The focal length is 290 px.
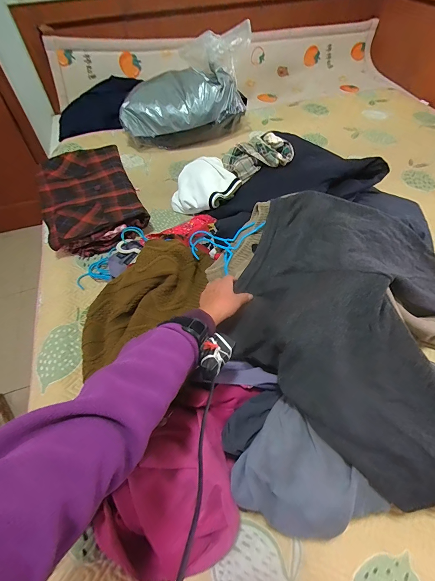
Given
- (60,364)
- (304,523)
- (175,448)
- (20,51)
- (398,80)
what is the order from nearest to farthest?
1. (304,523)
2. (175,448)
3. (60,364)
4. (20,51)
5. (398,80)

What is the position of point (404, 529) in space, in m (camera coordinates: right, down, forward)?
(0.327, 0.416, 0.500)

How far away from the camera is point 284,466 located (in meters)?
0.440

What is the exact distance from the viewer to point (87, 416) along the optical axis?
10.62 inches

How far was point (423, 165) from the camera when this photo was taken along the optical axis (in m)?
1.180

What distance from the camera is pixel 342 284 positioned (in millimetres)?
494

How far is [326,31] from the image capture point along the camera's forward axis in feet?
5.610

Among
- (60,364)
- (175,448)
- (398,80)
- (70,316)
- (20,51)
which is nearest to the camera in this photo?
(175,448)

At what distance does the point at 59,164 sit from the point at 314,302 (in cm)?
106.6

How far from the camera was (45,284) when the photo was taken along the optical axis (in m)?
0.845

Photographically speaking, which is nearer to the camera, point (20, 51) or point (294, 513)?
point (294, 513)

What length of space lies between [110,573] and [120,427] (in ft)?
1.249

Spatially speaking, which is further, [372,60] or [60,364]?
[372,60]

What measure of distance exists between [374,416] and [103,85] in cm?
192.0

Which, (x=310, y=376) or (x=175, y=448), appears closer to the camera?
(x=310, y=376)

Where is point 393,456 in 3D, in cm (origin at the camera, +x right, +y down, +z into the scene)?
(26.8, 25.4, 43.7)

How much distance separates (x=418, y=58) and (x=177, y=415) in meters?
2.197

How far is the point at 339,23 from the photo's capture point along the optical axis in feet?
5.648

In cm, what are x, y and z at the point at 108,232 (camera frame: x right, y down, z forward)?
(-33.5, -18.0, 88.2)

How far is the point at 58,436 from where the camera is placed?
249 mm

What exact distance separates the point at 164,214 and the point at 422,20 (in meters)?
1.786

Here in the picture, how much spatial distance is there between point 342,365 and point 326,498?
19.2 cm

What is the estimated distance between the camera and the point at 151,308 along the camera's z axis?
624 millimetres
